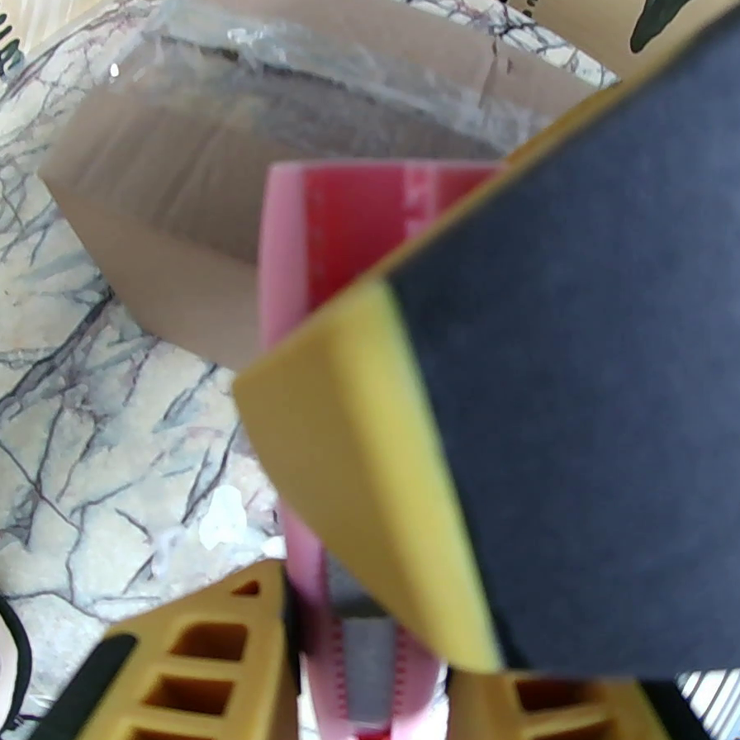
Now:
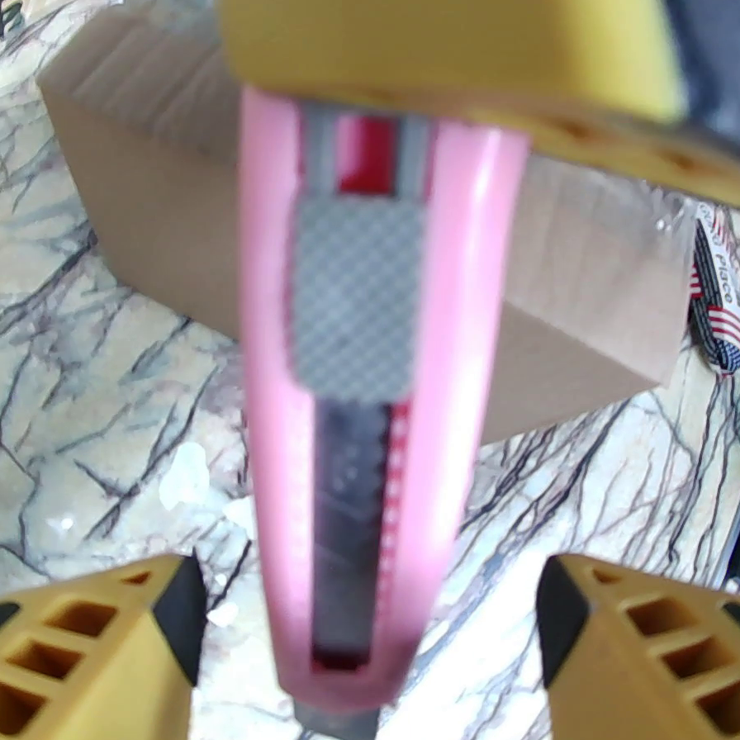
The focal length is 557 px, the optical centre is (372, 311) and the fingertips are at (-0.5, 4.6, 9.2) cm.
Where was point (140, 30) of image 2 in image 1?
[137, 111]
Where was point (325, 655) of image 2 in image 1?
[359, 734]
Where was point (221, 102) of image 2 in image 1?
[228, 193]
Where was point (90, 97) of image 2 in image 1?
[93, 191]
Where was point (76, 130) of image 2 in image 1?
[83, 216]
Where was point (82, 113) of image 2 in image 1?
[87, 205]
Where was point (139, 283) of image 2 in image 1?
[164, 332]
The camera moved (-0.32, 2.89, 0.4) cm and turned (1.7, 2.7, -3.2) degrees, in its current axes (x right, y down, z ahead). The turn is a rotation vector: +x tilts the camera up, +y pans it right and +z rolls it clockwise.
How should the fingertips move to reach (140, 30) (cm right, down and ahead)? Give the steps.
In image 1: (137, 111)
Lens distortion: too large to triangulate
Depth ~ 15.5 cm
Right of the camera ~ -7.8 cm
Down from the camera ~ -9.4 cm
From the fingertips = (right, down, depth) - fingertips = (-7.8, -9.4, 15.5) - (-0.5, 4.6, 9.2) = (-7.3, -14.0, 6.3) cm
Would the fingertips close on that exact spot? no
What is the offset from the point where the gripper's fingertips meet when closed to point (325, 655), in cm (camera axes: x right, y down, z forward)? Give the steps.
In image 1: (359, 734)
Lens distortion: too large to triangulate
Depth ~ 7.8 cm
Right of the camera ~ -0.8 cm
Down from the camera ~ 5.7 cm
From the fingertips = (right, down, depth) - fingertips = (-0.8, 5.7, 7.8) - (-0.5, 4.6, 9.2) = (-0.3, 1.1, -1.4) cm
Would the fingertips close on that exact spot? yes
